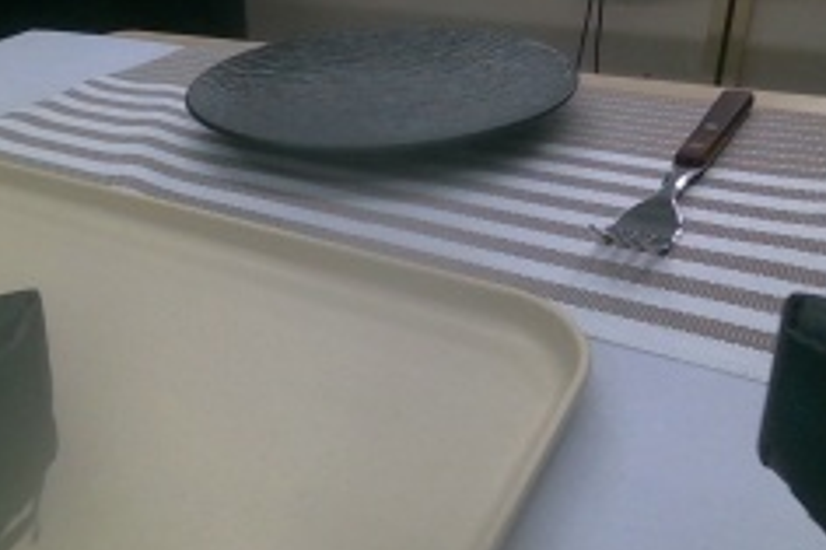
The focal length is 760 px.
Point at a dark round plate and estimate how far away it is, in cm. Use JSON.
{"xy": [358, 89], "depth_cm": 44.2}
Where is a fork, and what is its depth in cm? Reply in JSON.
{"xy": [649, 225], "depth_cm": 28.9}
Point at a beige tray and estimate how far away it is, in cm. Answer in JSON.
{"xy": [316, 390], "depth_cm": 21.6}
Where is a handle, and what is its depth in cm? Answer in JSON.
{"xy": [698, 152], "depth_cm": 32.7}
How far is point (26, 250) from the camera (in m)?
0.30
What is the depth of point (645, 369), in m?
0.22
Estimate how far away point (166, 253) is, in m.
0.29
